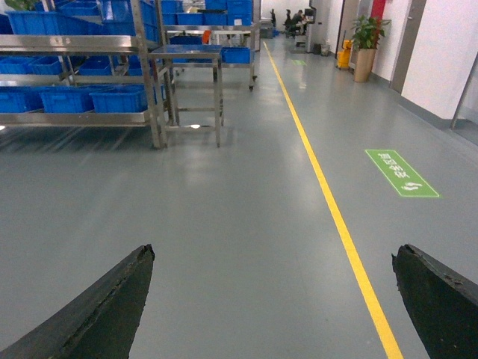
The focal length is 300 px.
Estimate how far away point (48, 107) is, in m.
2.324
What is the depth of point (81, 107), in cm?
233.1
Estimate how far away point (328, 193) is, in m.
2.008
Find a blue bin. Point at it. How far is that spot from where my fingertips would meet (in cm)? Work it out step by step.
Where the fingertips would meet: pixel (271, 254), depth ≈ 10.1 cm
Blue bin: pixel (120, 99), depth ≈ 227.9 cm
Forward = object depth − fingertip depth = 227.9 − 10.1 = 217.8 cm
Right of the fingertips ≈ -95.5 cm
Down from the fingertips ≈ -68.5 cm
Straight-line distance = √(forward² + right² + down²) = √(217.8² + (-95.5)² + (-68.5)²) = 247.5 cm
